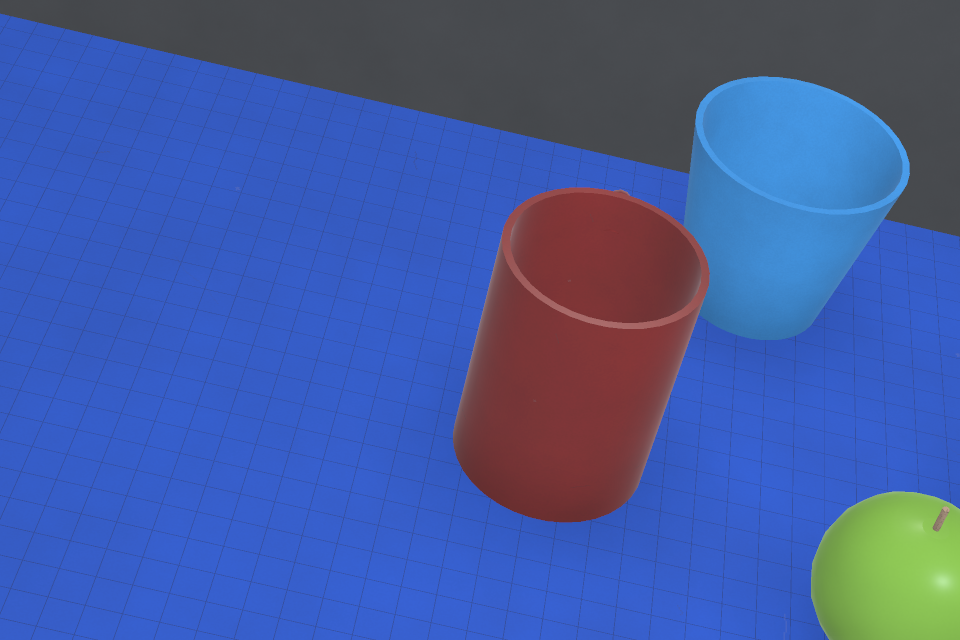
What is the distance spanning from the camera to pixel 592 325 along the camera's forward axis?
0.650 metres

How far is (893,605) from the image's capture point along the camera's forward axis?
0.649 meters

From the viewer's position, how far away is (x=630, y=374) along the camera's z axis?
668mm

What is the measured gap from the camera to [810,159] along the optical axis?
2.722 feet

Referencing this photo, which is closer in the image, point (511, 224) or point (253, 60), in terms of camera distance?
point (511, 224)

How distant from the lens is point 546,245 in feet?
2.346

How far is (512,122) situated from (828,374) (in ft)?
1.200

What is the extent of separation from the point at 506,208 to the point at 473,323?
79 millimetres

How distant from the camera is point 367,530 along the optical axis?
0.697m

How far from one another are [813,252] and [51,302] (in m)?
0.303

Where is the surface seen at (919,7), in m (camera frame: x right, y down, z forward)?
(0.237, -0.168, 1.035)

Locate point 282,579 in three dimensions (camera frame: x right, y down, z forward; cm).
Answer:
(-6.9, 9.1, 67.4)

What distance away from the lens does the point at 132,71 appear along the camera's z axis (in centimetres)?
87.2

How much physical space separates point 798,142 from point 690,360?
0.110 m

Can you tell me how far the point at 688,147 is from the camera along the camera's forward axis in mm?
1115

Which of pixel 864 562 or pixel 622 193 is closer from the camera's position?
pixel 864 562

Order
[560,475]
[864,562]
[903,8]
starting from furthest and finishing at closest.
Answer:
[903,8], [560,475], [864,562]
